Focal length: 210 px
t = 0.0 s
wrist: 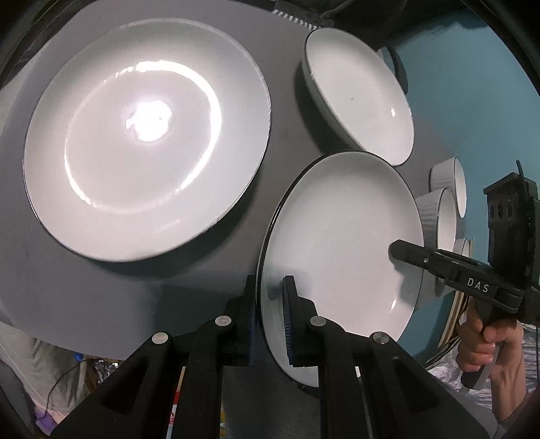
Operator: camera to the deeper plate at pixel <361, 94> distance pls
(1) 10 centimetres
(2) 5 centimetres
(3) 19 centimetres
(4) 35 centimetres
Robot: 3
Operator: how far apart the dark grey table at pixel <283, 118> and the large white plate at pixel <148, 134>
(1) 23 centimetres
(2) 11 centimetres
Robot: 2
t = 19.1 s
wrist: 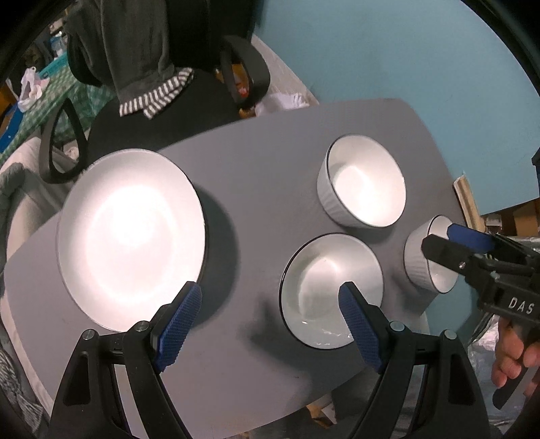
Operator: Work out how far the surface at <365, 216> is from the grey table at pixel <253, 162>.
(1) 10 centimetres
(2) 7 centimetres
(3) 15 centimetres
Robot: 3
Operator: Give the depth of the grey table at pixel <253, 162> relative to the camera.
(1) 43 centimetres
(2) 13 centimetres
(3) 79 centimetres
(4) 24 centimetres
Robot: 4
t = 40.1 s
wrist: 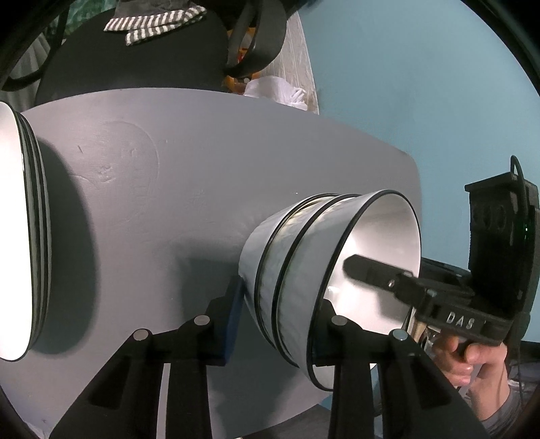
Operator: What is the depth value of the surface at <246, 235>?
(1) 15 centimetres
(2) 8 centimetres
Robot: 1
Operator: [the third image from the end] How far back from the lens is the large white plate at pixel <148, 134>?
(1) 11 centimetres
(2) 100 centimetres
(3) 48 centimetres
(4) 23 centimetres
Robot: 1
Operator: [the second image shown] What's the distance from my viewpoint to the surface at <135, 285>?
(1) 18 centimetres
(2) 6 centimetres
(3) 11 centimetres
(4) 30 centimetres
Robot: 1
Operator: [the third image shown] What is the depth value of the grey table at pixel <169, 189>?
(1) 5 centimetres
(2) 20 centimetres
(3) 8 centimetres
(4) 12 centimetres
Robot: 4
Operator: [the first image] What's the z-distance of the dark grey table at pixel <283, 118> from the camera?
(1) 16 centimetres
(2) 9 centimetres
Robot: 1
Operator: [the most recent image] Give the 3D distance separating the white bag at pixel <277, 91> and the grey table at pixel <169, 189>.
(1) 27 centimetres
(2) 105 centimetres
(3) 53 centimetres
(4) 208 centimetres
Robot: 3
